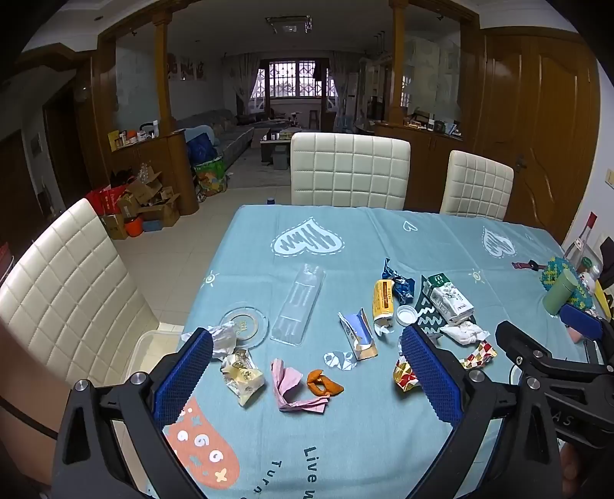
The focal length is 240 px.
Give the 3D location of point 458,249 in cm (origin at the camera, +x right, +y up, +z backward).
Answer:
(40.7, 3.1, -54.3)

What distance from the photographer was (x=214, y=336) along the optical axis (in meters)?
0.297

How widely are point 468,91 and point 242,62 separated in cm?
509.7

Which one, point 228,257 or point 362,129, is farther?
point 362,129

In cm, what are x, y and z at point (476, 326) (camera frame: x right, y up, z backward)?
(30.0, -11.6, -32.7)

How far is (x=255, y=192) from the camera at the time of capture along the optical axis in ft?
8.423

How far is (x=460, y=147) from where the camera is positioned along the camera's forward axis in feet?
5.578

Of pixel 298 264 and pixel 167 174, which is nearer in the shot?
pixel 298 264

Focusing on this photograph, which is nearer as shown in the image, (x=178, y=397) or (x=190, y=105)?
(x=178, y=397)

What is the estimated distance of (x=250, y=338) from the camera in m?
0.356

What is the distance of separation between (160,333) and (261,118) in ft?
19.355

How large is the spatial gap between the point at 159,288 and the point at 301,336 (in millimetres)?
1503

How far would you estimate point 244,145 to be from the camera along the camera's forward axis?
12.738ft

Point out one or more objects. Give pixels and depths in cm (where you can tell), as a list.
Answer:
- orange peel [322, 382]: 28.8 cm
- glass saucer [246, 323]
- cream wrapper [242, 374]: 28.4 cm
- clear plastic tray [297, 305]
- pink paper [280, 394]: 25.7 cm
- white bin [150, 346]: 50.3 cm

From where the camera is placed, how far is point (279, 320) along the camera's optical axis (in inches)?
14.26

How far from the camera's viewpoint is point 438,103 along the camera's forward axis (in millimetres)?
1696

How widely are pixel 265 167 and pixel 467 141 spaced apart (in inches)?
104.16

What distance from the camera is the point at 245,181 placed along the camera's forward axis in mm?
2812
